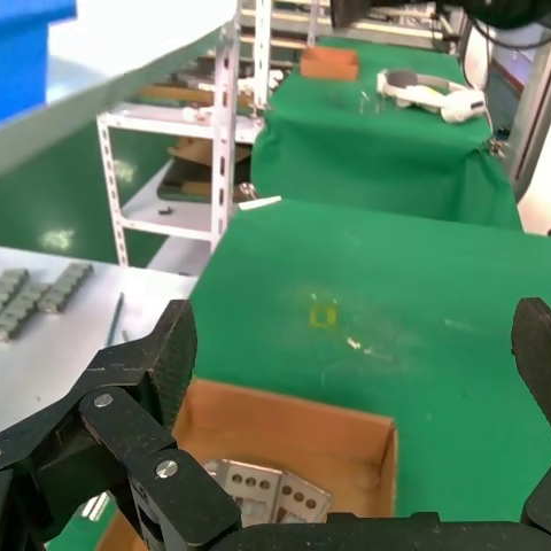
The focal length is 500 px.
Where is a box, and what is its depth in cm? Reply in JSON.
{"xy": [325, 62], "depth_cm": 149.4}
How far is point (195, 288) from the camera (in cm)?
61.8
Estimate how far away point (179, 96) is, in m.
1.493
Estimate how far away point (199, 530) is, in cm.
7.6
